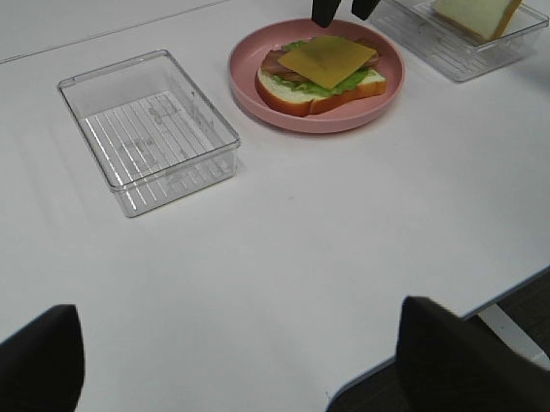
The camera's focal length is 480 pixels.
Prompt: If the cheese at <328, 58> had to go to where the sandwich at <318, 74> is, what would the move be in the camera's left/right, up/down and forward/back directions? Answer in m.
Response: left: 0.015, then down: 0.022, then back: 0.015

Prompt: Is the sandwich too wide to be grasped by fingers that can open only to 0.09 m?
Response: Yes.

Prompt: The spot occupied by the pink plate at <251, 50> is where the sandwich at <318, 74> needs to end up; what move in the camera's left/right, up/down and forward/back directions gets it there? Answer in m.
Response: left: 0.075, then up: 0.051, then forward: 0.070

